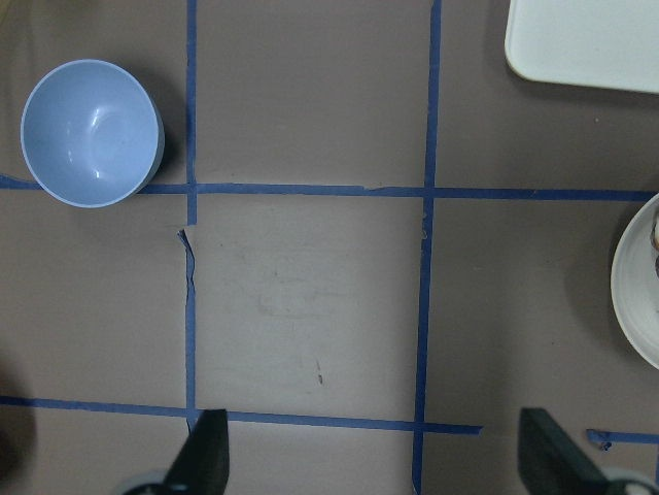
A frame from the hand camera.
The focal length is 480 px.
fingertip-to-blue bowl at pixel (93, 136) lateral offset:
Left 10.1in
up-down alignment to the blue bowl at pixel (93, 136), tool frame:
Up 5.3in
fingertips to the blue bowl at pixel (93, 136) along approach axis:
13.3in
